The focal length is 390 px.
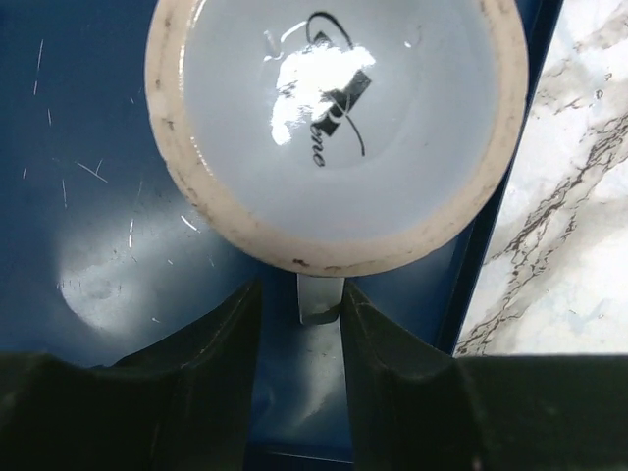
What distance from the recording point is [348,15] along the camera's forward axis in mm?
73

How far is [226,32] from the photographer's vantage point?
0.070 metres

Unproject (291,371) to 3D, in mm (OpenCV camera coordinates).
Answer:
(-11, 61, 178)

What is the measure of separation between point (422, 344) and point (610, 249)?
15.5 centimetres

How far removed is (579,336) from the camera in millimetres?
191

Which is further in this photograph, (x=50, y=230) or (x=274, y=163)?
(x=50, y=230)

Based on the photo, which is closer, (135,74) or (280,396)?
(135,74)

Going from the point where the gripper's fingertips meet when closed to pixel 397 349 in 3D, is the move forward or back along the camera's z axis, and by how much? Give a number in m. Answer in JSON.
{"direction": "back", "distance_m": 0.069}

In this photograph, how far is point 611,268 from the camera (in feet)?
0.608

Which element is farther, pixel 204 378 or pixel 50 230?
pixel 50 230

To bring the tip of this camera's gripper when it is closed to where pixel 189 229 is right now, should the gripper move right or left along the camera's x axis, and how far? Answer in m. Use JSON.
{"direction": "left", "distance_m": 0.047}

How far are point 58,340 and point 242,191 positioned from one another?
14.3cm

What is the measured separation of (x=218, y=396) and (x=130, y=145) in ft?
0.374

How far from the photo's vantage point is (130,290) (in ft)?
0.539

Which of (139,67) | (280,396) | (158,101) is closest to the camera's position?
(158,101)

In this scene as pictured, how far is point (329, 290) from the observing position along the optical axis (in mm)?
135

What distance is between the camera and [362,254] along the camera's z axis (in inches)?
3.24

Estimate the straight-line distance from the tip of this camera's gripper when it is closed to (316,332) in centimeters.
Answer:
3.5

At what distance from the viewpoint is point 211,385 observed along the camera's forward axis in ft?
0.255

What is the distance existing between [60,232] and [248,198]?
4.81 inches

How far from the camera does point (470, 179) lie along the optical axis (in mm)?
79

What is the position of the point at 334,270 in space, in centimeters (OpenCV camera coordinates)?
(0.4, 0.7, 8.4)

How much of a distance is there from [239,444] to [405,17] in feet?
0.362

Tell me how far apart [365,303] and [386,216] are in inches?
1.64

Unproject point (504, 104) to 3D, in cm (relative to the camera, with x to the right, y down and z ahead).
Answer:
(3.7, -2.7, 7.5)

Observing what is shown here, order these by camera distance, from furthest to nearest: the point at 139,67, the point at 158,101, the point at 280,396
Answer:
the point at 280,396 → the point at 139,67 → the point at 158,101

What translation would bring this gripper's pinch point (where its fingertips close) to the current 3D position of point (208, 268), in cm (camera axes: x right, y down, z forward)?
(-4.0, -0.7, 1.6)
